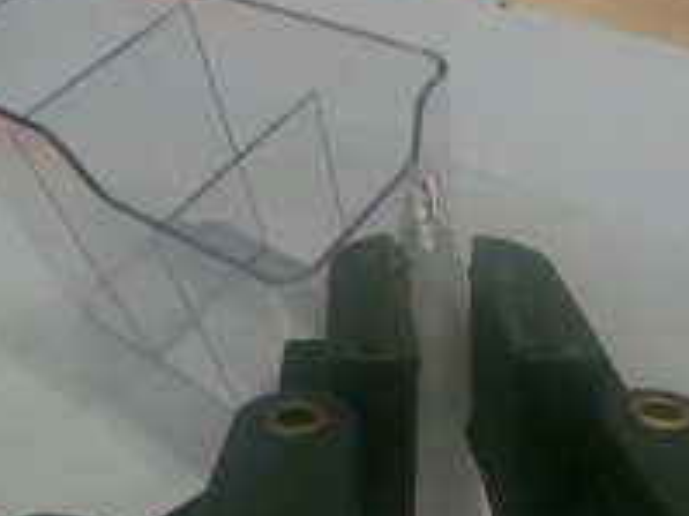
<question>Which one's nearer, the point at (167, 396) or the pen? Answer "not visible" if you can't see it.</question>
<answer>The pen.</answer>
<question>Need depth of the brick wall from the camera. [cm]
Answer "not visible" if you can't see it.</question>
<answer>not visible</answer>
